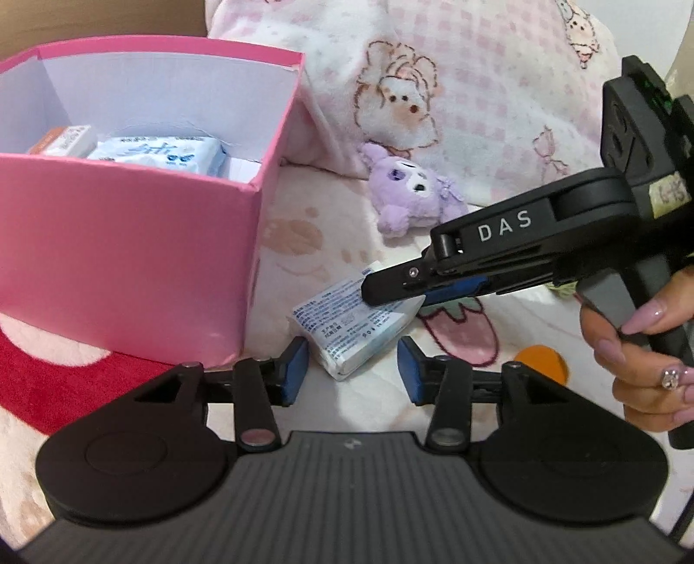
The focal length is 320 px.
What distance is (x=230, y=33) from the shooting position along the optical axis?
0.778 ft

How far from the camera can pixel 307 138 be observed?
0.905 ft

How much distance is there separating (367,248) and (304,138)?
0.392 ft

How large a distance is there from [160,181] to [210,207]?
0.01m

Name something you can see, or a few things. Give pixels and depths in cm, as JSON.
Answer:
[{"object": "pink box", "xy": [130, 243], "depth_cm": 8.1}]

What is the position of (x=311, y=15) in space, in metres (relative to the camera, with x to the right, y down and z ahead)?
(-0.038, -0.247, 0.245)

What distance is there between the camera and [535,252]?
108mm

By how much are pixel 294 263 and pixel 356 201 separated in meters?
0.10

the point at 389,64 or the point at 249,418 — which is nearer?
the point at 249,418

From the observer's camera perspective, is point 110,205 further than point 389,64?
No

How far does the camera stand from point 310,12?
24.4cm

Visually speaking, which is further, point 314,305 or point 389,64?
point 389,64

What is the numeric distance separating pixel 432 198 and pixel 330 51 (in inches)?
6.61

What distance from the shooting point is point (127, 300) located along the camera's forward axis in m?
0.10

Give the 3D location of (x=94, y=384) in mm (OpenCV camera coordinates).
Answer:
(-125, 57, 114)

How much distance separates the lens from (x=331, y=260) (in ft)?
0.74

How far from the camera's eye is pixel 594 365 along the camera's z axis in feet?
0.76

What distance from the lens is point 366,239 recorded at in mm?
252
